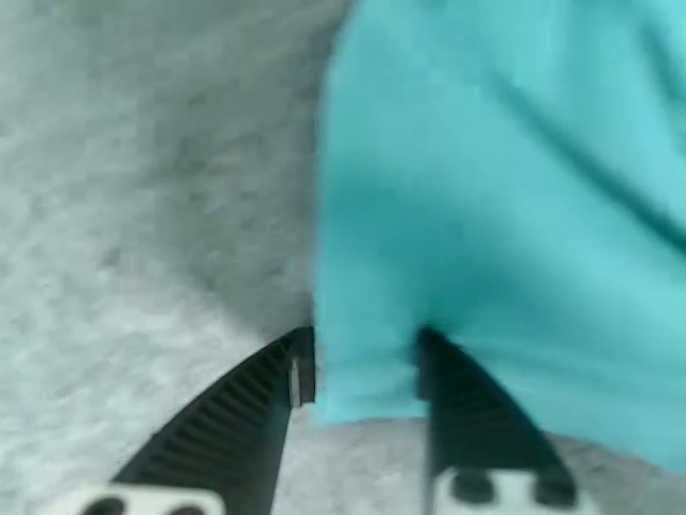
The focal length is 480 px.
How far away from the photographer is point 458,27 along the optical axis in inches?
3.54

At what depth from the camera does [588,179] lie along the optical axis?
103mm

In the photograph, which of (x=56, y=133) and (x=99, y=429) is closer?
(x=56, y=133)

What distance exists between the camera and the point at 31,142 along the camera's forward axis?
0.095 meters

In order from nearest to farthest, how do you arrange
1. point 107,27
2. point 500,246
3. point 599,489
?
point 107,27 < point 500,246 < point 599,489

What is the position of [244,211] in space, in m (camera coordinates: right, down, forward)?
(-0.021, -0.010, 0.103)

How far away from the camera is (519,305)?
0.115 meters

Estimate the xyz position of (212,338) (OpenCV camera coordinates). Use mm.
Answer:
(-31, 19, 116)

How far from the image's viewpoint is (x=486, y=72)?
9.4 centimetres

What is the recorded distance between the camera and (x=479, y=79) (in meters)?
0.094

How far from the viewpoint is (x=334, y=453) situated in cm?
13.2

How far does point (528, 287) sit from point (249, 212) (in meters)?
0.066

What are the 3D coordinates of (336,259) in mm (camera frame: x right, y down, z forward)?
(-1, 0, 109)

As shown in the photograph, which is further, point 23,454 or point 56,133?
point 23,454

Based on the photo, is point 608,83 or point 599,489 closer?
point 608,83

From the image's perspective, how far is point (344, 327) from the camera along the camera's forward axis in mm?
117

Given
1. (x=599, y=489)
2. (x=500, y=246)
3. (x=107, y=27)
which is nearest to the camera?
(x=107, y=27)

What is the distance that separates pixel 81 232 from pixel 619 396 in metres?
0.137

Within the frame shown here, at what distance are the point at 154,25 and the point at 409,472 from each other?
0.410 ft

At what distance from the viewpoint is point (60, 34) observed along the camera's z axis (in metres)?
0.088

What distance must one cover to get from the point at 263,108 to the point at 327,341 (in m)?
0.056

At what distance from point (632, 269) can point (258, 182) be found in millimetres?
87

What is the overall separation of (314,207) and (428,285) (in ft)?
0.108
